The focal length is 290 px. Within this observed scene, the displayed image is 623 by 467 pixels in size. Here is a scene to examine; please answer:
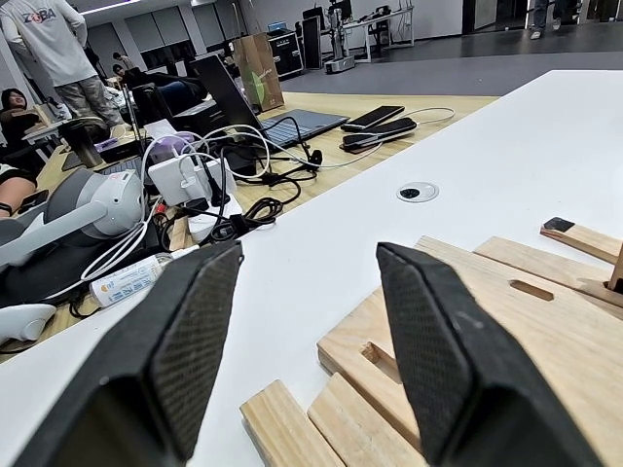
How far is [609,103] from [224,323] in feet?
2.520

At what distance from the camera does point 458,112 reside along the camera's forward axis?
0.694 metres

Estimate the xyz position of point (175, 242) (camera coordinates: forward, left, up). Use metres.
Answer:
(0.488, 0.221, -0.002)

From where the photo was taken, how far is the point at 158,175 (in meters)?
0.519

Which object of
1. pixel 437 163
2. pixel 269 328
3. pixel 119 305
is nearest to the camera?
pixel 269 328

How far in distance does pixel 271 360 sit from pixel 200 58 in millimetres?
818

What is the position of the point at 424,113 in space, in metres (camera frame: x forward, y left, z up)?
(0.740, -0.289, 0.320)

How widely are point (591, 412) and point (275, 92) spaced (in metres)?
1.311

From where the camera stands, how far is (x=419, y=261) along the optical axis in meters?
0.076

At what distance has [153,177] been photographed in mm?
522

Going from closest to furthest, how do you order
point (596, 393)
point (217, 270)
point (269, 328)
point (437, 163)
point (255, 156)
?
point (217, 270)
point (596, 393)
point (269, 328)
point (437, 163)
point (255, 156)

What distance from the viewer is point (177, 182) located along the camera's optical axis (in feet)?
1.735

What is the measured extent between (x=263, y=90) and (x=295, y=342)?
1174mm

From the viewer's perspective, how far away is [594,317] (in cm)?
20.8

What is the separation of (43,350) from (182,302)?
16.87 inches

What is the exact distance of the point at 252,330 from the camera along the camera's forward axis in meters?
0.306

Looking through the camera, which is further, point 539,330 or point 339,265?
point 339,265

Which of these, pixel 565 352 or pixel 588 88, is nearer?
pixel 565 352

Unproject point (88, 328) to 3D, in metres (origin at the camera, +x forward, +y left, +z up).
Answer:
(0.365, 0.273, -0.108)

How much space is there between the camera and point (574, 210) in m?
0.336

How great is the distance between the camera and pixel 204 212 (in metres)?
0.468

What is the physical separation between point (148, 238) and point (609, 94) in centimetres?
88.3

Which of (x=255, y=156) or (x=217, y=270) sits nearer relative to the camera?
(x=217, y=270)
